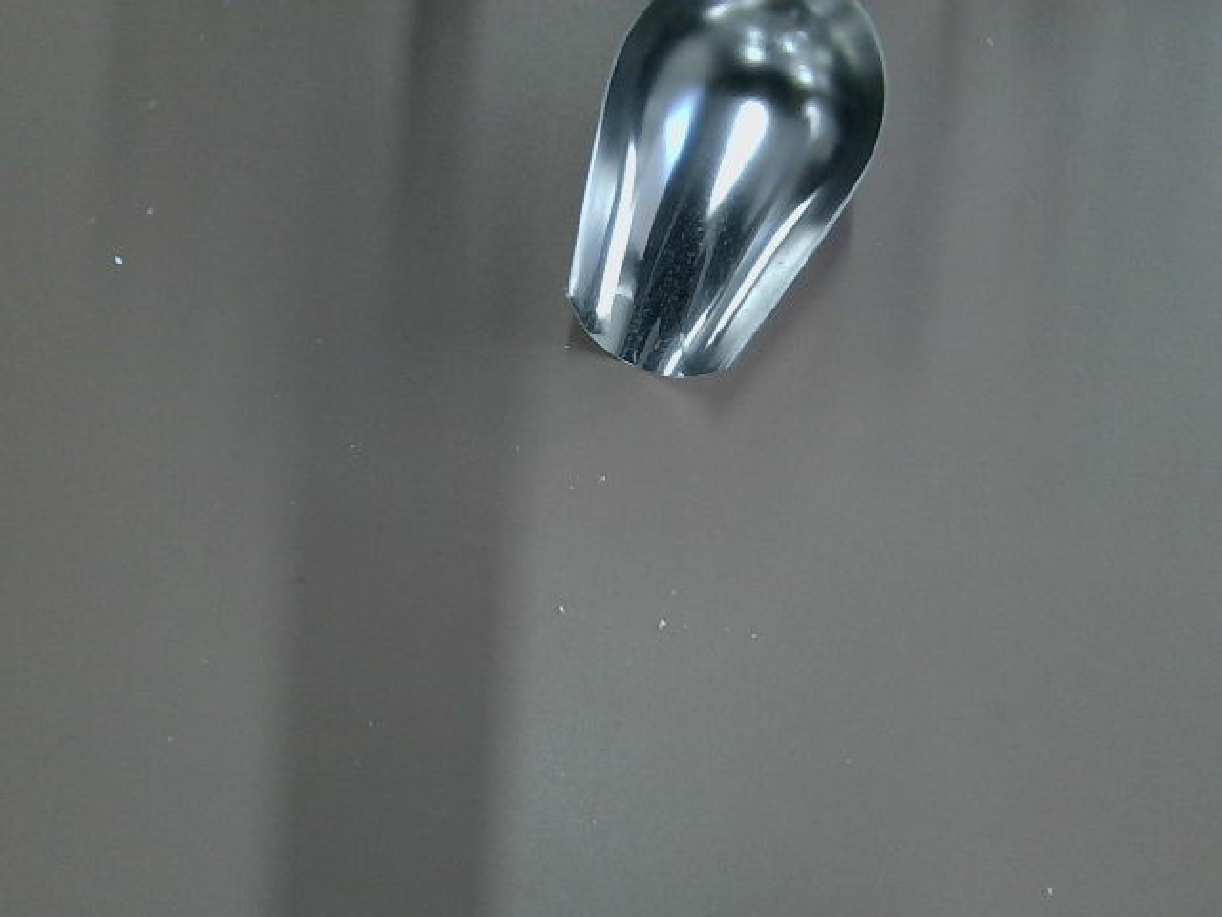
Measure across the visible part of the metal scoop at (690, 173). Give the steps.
Real size: about 9.2 cm
Endpoints: (595, 153), (843, 206)
Size in the image = sqrt((843 - 595)^2 + (206 - 153)^2) = 254 px
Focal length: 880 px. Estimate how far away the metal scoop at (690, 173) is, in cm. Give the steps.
Distance = focal length * real size / size in the image = 880 * 9.2 / 254 = 31.9 cm
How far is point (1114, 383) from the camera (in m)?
0.344
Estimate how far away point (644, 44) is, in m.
0.312
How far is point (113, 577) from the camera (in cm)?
35.7
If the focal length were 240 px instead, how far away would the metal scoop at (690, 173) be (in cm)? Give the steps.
Distance = focal length * real size / size in the image = 240 * 9.2 / 254 = 8.7 cm
